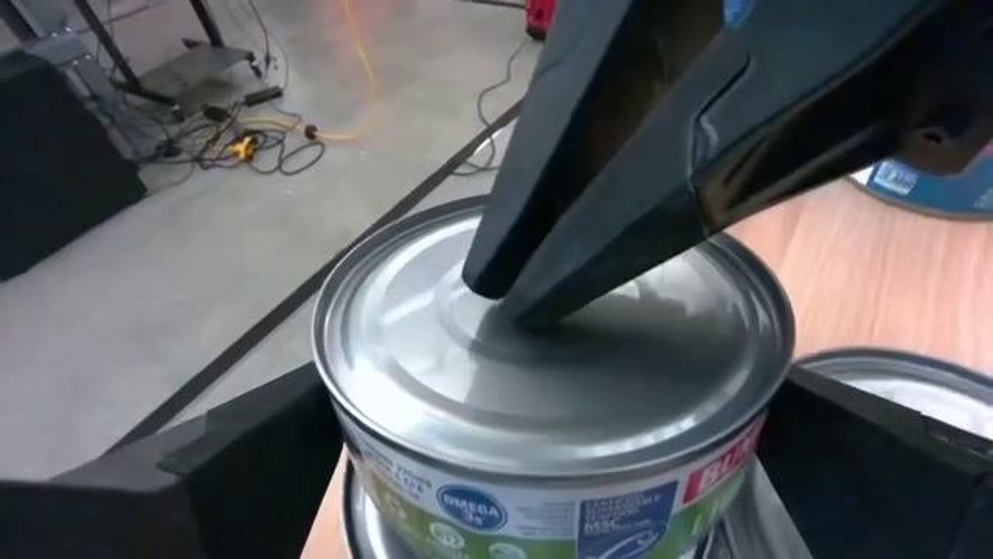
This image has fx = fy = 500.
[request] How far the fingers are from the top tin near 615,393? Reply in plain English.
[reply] Straight-line range from the fingertips to the top tin near 615,393: 3.3 centimeters.
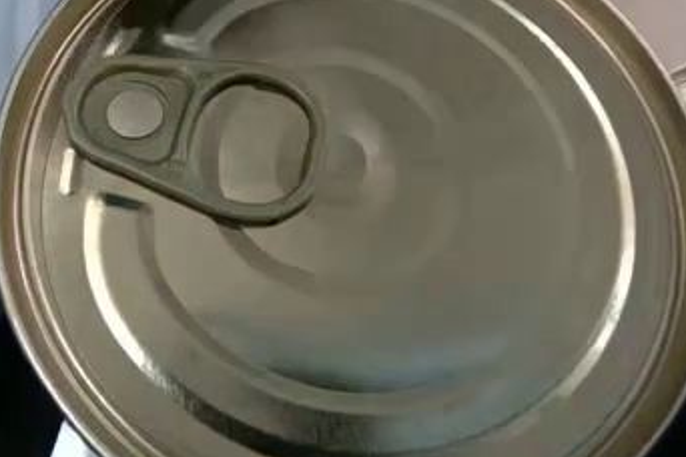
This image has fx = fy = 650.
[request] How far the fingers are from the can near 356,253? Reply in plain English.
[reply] Straight-line range from the fingertips to the can near 356,253: 2.9 centimeters.
